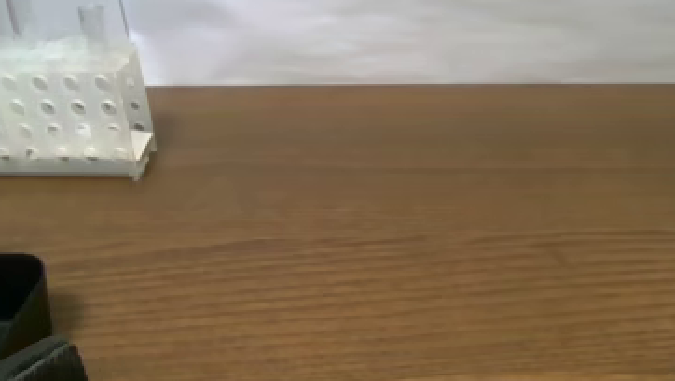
Q1. The point at column 608, row 275 closer than 20 centimetres to the lens?
A1. Nope

Q2. Could you estimate how far the point at column 261, row 219 is from the camera?
A2. 43.6 centimetres

Q3. Please give distance of the point at column 467, row 262 from the point at column 261, row 219.
A3. 14.7 centimetres

Q4. Between the point at column 191, row 176 and the point at column 588, row 247, which is at greater depth?
A4. The point at column 191, row 176

Q5. Tell me how far into the scene the point at column 612, row 114 sits, measured from the camera.
A5. 56.6 centimetres

Q6. How far is the point at column 405, row 174 from where the picture was taken?
A6. 48.4 centimetres

